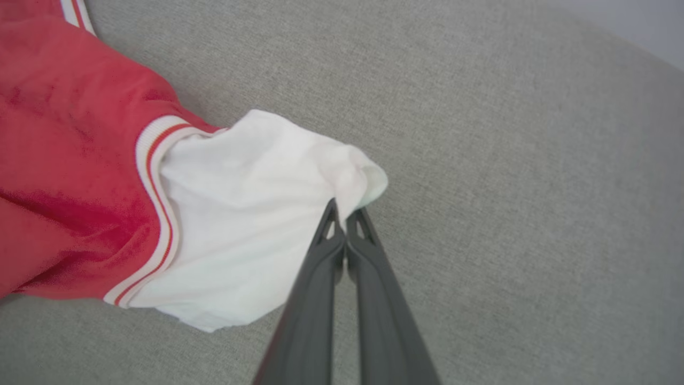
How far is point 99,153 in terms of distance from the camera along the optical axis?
16.6cm

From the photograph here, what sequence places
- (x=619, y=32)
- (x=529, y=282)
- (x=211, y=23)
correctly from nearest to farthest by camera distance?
(x=529, y=282), (x=211, y=23), (x=619, y=32)

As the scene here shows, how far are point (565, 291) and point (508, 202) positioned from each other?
0.224 feet

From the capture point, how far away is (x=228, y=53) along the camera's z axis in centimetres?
18.4

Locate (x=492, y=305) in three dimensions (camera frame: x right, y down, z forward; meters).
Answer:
(0.096, 0.073, 0.161)

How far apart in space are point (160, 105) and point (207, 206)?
6.8 centimetres

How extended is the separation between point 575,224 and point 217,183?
0.23m

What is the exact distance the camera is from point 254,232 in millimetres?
141

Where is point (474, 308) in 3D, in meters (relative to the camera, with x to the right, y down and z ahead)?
(0.083, 0.075, 0.161)

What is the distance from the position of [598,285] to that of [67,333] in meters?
0.35

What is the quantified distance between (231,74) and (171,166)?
7.7 centimetres

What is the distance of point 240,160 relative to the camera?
5.64 inches

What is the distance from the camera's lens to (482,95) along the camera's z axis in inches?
7.36

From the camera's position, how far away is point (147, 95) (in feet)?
0.51

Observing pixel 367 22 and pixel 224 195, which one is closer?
pixel 224 195

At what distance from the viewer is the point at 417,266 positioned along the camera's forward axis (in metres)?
0.16

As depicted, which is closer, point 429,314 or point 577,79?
point 429,314

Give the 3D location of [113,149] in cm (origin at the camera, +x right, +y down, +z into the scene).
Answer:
(-14.4, -2.5, 16.2)

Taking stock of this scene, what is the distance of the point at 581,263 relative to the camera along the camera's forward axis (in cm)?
16.8

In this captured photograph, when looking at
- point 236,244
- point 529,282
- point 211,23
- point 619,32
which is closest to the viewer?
point 236,244

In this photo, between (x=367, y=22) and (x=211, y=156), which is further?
(x=367, y=22)

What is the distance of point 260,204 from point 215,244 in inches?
1.47

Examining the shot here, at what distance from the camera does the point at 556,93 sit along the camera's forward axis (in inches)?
7.60
